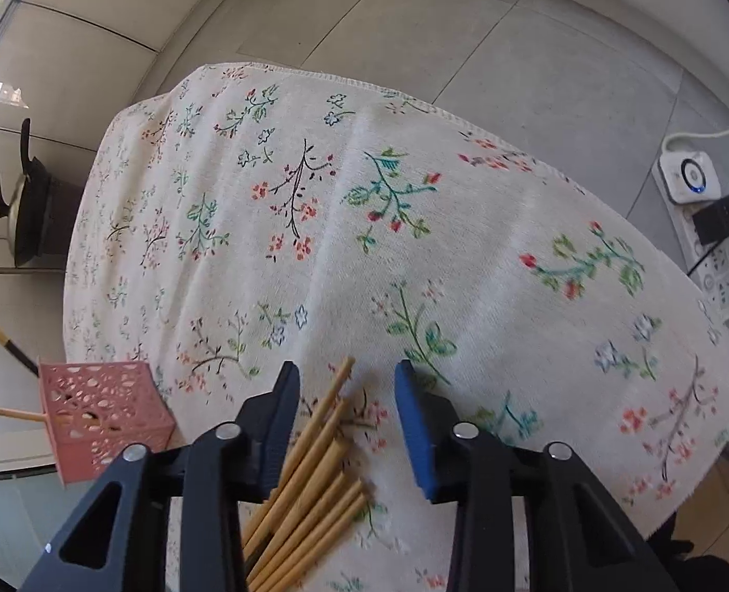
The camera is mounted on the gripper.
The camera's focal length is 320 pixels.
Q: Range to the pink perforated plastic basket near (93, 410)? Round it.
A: The distance between the camera and the pink perforated plastic basket near (93, 410) comes out to 15 cm.
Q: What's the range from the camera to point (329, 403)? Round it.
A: The estimated depth of point (329, 403) from the camera is 14 cm.
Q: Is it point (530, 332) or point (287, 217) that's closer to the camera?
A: Looking at point (530, 332) and point (287, 217), the camera sits closer to point (530, 332).
